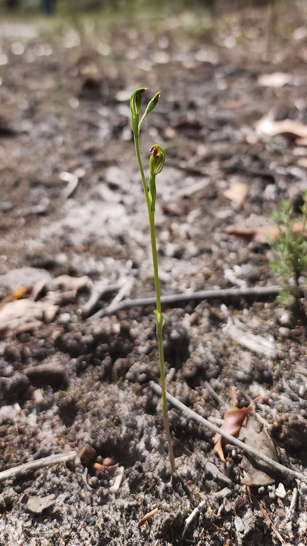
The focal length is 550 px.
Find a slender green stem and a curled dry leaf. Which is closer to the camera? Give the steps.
Slender green stem: pixel (158, 302), depth ≈ 21.2 cm
Curled dry leaf: pixel (261, 231), depth ≈ 37.3 cm
Comparison: 21.2 < 37.3
Answer: slender green stem
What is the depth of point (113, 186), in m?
0.447
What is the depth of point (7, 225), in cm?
39.9
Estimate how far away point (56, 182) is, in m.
0.456
